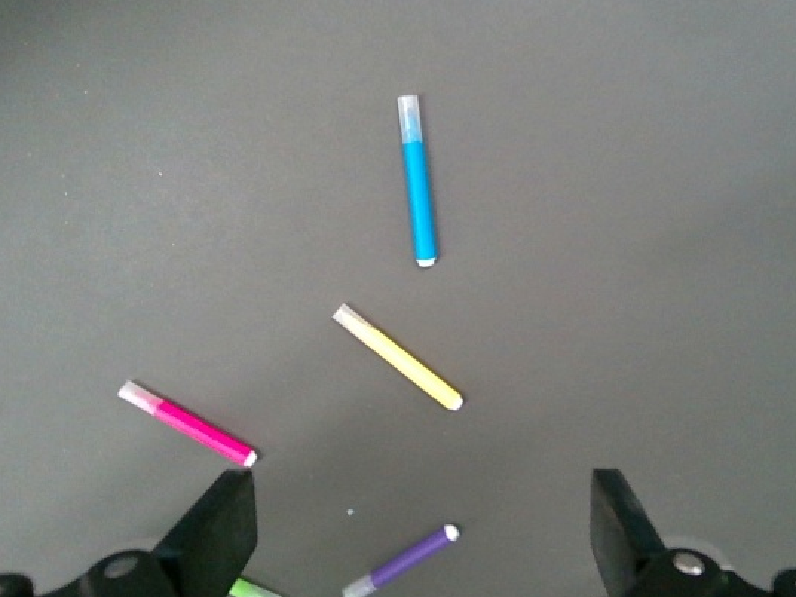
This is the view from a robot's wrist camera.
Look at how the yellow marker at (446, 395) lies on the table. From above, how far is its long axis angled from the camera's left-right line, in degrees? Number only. 38
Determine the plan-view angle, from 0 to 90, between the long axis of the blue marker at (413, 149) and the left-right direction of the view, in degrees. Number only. 83
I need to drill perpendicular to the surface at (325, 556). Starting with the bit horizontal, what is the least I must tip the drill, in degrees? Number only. 90
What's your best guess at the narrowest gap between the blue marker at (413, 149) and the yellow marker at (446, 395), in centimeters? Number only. 6.7
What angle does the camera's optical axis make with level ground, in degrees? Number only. 73
